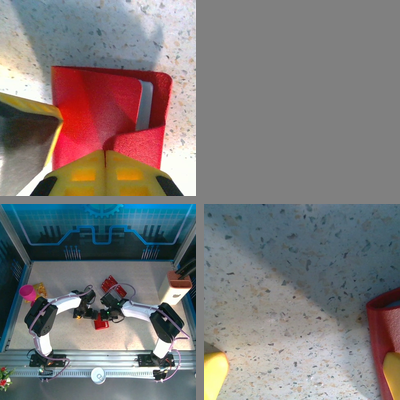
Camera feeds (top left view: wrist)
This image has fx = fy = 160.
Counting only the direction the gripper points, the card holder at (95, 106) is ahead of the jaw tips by 26 millimeters.
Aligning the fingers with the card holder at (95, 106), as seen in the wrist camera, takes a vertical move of 21 millimeters up.
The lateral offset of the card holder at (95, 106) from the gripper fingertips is 7 millimeters left.
